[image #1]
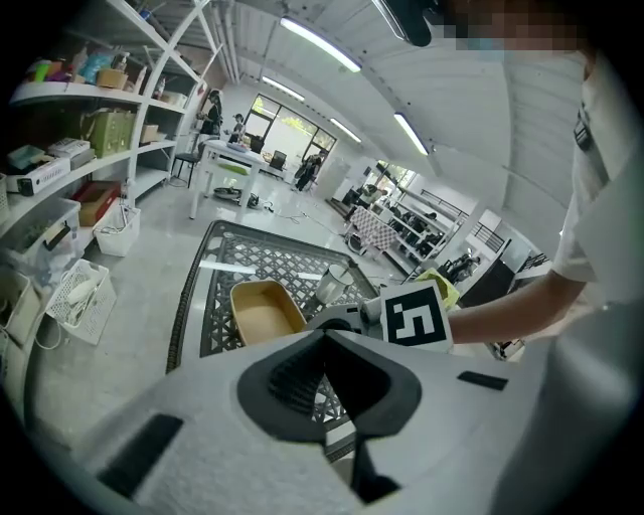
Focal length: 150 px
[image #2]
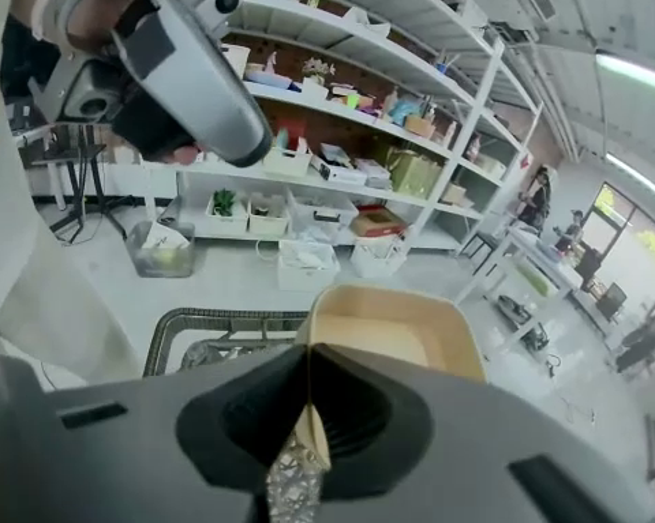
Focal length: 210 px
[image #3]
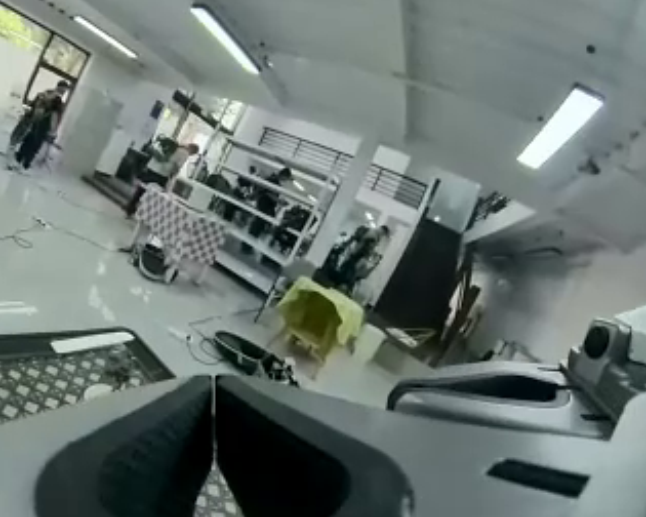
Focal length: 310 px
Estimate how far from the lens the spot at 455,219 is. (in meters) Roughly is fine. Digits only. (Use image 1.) 2.75
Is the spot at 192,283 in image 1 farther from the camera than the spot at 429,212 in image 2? no
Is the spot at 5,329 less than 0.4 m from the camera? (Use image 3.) no
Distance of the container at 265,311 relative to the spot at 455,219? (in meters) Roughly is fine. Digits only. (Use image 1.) 4.10
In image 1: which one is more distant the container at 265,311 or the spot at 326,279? spot at 326,279
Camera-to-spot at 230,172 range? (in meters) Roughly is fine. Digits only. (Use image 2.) 0.94
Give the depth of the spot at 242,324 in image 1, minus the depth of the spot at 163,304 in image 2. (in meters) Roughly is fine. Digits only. -0.66
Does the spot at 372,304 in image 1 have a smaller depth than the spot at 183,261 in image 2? yes
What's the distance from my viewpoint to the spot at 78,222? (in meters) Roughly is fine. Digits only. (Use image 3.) 2.73
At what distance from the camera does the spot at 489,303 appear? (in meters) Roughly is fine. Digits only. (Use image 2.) 1.83
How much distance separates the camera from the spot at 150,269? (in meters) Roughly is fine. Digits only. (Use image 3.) 2.60
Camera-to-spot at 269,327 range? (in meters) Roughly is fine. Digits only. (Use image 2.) 0.33
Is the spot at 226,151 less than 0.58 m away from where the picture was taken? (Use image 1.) no
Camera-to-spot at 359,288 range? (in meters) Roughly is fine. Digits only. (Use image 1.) 0.57
